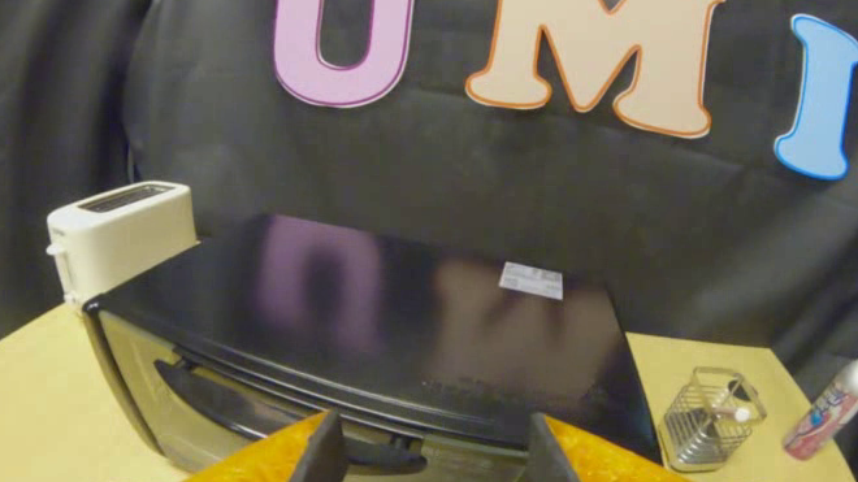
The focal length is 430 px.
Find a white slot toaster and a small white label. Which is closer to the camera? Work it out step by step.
White slot toaster: pixel (120, 234), depth ≈ 45.7 cm
Small white label: pixel (529, 279), depth ≈ 33.2 cm
Compare the depths: 33.2 < 45.7
Answer: small white label
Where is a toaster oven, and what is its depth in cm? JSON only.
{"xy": [377, 342], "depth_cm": 22.9}
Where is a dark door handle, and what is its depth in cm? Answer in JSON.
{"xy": [219, 407], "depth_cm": 16.9}
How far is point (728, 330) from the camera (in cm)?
62.1
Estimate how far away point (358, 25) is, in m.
0.592
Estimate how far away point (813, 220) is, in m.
0.517
